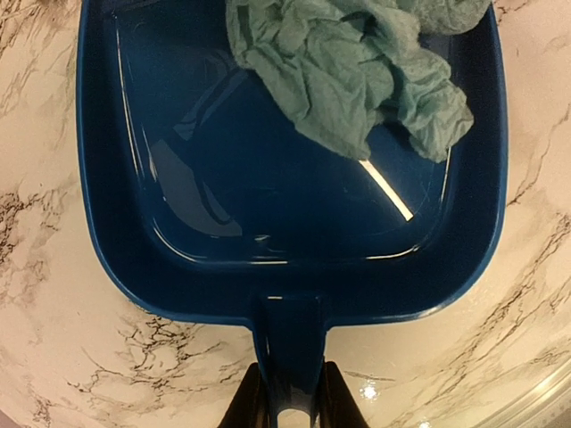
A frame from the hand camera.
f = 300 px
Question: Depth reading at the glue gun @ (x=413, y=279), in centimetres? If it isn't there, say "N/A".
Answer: N/A

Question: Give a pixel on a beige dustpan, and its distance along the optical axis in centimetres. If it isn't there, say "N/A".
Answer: N/A

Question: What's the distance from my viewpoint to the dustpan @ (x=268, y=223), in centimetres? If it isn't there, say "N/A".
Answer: From the lens, the dustpan @ (x=268, y=223) is about 9.4 centimeters away.

